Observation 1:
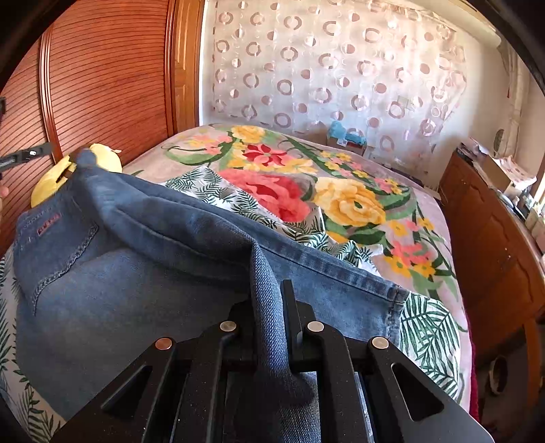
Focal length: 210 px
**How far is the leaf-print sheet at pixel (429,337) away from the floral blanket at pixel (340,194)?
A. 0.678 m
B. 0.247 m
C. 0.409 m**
A. 0.678 m

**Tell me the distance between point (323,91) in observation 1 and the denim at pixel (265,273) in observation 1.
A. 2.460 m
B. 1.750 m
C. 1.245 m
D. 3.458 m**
B. 1.750 m

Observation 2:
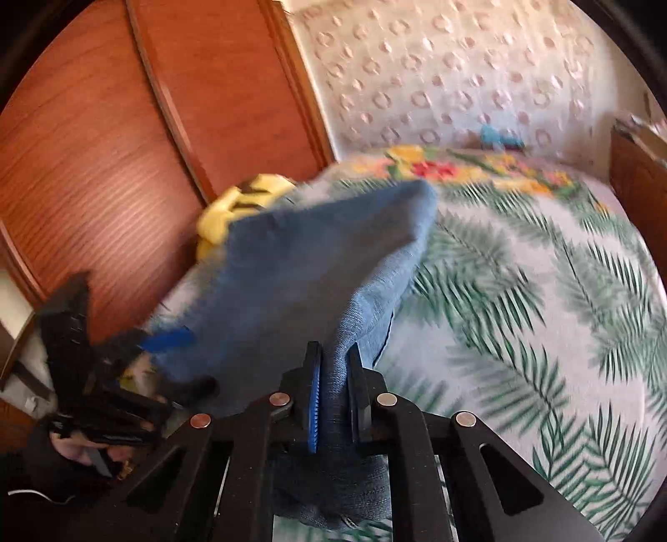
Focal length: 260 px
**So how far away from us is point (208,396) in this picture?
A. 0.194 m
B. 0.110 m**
A. 0.194 m

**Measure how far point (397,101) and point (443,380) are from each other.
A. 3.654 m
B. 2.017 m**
B. 2.017 m

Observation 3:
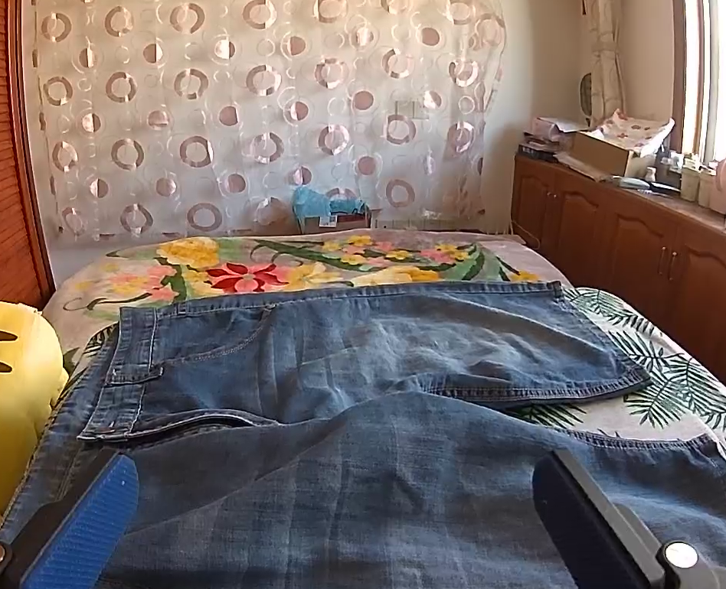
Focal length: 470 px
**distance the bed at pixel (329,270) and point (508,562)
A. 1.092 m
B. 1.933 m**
A. 1.092 m

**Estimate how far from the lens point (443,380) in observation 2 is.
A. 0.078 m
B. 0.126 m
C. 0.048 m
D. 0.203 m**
D. 0.203 m

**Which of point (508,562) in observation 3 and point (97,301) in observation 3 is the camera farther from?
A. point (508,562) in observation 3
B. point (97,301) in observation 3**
B. point (97,301) in observation 3

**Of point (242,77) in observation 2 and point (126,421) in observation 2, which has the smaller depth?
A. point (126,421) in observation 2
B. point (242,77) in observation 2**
A. point (126,421) in observation 2

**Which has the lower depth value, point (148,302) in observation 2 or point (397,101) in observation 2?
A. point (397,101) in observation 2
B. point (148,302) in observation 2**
B. point (148,302) in observation 2

